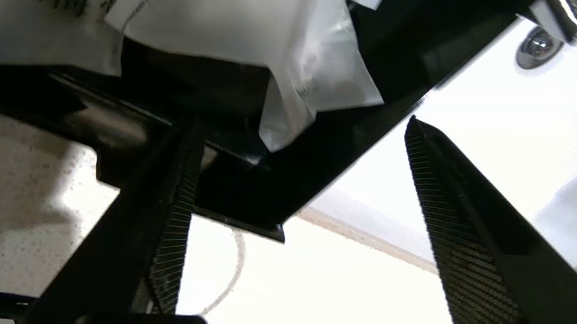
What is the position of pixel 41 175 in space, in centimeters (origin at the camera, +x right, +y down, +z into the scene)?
(-11.5, 0.6, 17.7)

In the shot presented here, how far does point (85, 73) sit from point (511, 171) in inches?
21.94

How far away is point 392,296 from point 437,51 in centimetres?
28.4

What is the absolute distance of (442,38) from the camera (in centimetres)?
14.3

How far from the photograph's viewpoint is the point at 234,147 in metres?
0.185

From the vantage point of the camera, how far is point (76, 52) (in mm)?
118

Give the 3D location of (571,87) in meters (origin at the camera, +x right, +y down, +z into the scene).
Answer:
(0.335, -0.089, 0.477)

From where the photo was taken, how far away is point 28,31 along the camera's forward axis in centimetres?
10.9

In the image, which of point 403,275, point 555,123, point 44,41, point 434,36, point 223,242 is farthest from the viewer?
point 555,123

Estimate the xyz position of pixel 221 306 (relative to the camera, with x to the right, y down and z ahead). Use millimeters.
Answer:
(-52, 110, 302)

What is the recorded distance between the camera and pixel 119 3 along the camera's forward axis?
11.3 centimetres

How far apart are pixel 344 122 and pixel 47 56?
0.356 feet

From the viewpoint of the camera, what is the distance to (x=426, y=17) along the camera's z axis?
14.7 centimetres

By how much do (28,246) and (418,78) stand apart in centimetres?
20.9

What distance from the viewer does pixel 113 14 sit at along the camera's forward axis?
114mm

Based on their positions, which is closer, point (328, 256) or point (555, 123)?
point (328, 256)

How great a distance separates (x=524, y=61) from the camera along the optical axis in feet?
1.424

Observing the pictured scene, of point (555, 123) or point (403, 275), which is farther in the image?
point (555, 123)

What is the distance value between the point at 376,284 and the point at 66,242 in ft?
0.813

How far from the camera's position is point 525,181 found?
1.872ft

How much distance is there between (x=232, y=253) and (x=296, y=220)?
1.88 inches

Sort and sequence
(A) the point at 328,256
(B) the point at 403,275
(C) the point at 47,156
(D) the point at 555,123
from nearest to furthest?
1. (C) the point at 47,156
2. (A) the point at 328,256
3. (B) the point at 403,275
4. (D) the point at 555,123

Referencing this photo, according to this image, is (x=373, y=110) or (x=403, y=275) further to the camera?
(x=403, y=275)
